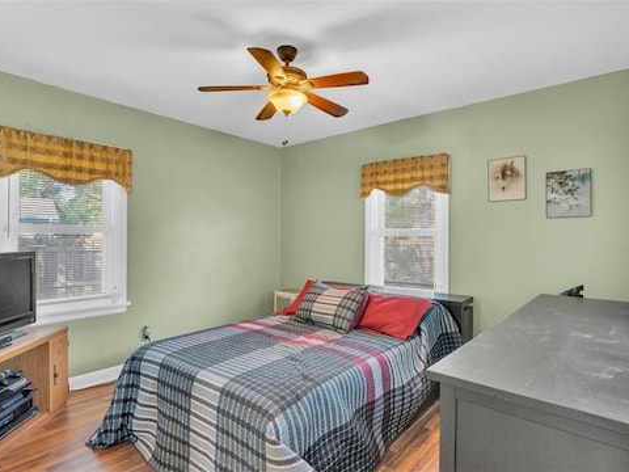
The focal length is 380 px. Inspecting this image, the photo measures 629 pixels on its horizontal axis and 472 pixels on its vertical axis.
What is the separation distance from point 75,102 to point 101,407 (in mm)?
2413

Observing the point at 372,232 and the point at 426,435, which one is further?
the point at 372,232

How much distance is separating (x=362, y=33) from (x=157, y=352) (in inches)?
89.5

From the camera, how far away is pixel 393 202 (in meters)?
3.84

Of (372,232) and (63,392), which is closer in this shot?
(63,392)

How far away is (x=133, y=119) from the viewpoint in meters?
3.48

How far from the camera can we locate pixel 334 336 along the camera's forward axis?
2.75 metres

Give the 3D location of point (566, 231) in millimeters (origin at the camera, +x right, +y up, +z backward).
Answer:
(1912, 35, -2776)

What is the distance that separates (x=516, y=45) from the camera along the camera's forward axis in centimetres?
225

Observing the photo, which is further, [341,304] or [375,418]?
[341,304]

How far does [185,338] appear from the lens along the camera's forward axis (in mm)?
2621

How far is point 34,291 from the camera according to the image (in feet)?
9.06

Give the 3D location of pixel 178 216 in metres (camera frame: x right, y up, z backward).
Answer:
(-1.35, 0.19, -3.80)

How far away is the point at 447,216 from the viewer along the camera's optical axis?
3.41 meters

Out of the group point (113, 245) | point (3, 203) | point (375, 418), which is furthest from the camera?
point (113, 245)

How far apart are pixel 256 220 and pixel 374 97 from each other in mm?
2084

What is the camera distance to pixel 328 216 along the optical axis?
4325mm

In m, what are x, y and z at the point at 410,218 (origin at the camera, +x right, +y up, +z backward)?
(0.97, 0.18, -3.71)

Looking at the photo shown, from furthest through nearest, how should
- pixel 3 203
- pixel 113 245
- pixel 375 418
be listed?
pixel 113 245, pixel 3 203, pixel 375 418

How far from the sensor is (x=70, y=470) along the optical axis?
212 centimetres

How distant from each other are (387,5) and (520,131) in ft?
5.65

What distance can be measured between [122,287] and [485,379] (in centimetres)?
324

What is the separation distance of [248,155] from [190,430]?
314 centimetres
